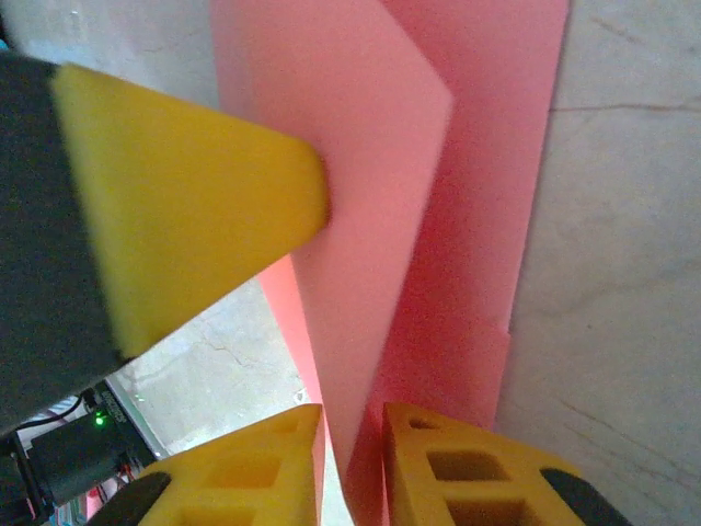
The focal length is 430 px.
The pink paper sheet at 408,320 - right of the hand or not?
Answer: yes
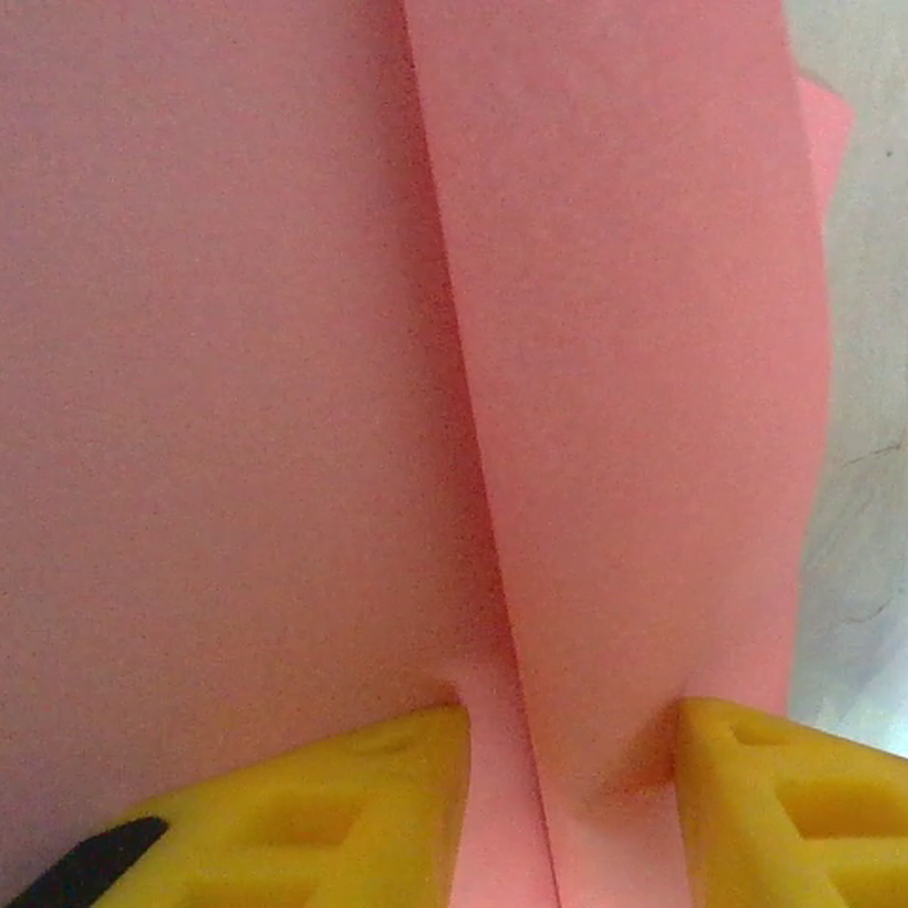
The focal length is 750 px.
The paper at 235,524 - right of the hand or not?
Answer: no
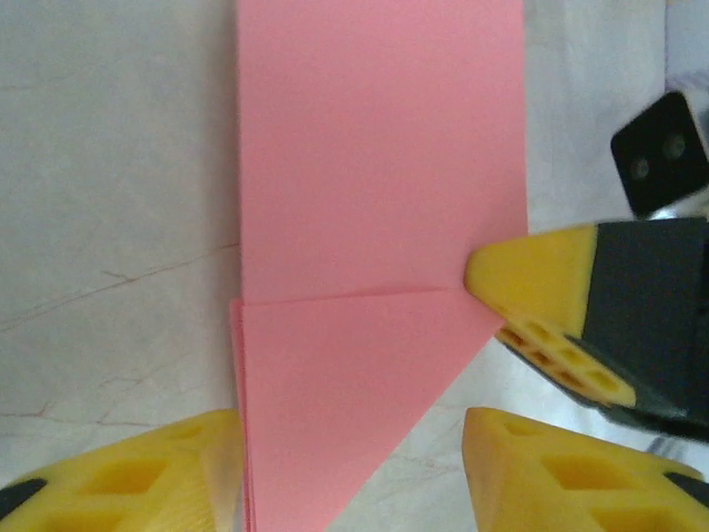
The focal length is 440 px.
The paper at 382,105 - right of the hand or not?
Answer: yes
